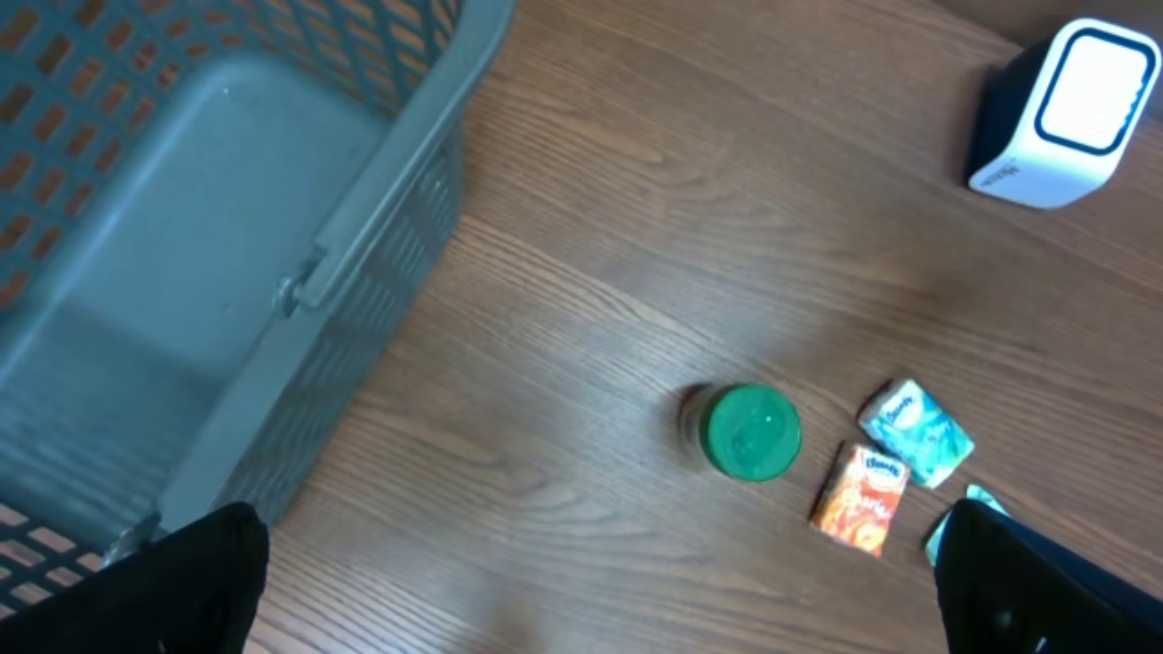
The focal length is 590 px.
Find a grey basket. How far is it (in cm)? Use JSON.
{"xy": [231, 146], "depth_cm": 47.1}
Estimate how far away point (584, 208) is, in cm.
49.1
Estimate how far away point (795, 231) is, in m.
0.503
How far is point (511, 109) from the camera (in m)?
0.495
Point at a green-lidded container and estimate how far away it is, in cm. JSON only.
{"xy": [740, 433], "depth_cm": 39.5}
